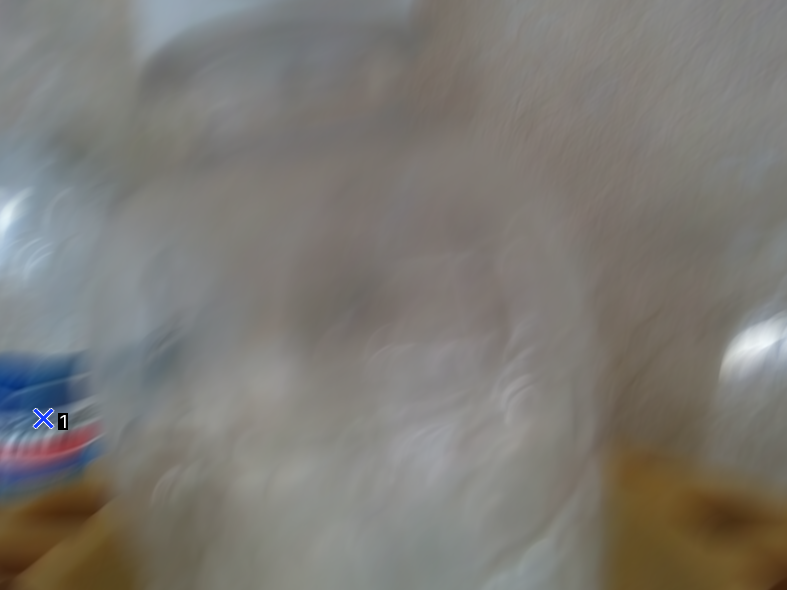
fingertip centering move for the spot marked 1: Left 6.1cm, then up 1.5cm
